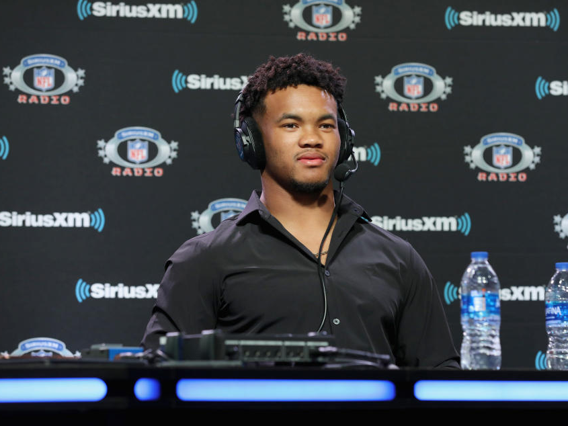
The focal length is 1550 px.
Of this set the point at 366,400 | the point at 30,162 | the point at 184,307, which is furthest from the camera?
the point at 30,162

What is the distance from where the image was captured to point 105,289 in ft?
24.7

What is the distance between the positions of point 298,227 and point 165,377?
8.23ft

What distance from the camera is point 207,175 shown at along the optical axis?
7.73 metres

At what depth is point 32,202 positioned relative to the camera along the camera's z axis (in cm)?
755

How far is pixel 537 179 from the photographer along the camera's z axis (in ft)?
26.1

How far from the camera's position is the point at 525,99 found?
804 centimetres

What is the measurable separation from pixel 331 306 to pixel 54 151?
11.1ft

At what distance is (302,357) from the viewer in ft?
9.10

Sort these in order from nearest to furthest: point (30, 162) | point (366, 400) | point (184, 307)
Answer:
point (366, 400)
point (184, 307)
point (30, 162)

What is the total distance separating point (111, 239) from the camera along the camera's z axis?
24.9 ft

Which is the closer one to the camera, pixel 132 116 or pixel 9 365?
pixel 9 365

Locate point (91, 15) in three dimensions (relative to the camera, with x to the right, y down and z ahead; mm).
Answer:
(-966, -995, 7782)

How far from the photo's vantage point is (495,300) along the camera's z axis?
4.52 metres

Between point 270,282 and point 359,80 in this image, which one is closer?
point 270,282

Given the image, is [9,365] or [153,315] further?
[153,315]

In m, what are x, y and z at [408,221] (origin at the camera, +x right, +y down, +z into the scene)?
(0.63, 0.04, 7.80)

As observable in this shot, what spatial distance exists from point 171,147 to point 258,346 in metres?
5.08

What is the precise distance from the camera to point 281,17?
7930 millimetres

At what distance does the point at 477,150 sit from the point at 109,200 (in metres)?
1.90

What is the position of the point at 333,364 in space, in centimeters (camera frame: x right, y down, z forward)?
(9, 28, 283)

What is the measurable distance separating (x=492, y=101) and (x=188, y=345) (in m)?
5.47

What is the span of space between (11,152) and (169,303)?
323 cm
